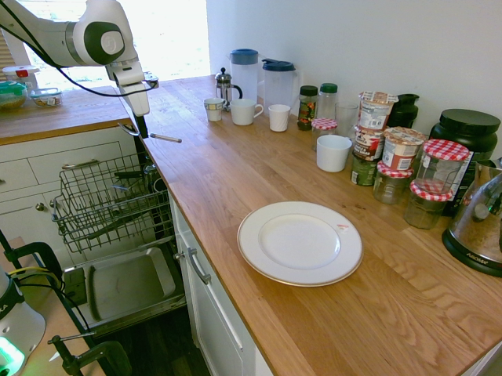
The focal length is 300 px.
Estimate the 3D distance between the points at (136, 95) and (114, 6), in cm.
19.5
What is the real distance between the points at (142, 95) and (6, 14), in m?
0.278
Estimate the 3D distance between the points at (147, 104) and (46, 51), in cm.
22.9
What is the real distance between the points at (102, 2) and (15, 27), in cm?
18.0
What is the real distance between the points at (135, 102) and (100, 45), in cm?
14.2
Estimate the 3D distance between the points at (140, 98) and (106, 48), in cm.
12.8
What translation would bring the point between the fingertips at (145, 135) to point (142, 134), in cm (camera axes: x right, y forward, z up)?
-0.4, -1.5, 0.0
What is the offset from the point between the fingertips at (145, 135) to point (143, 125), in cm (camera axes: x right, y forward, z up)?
0.4, -3.1, 2.2
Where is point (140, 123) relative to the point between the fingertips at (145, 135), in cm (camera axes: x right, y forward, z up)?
-0.1, -4.0, 2.6
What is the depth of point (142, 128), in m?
0.867
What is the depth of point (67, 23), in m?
0.636
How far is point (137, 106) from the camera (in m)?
0.749
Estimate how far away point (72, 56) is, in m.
0.647
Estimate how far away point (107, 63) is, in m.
0.674
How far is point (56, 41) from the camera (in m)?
0.638
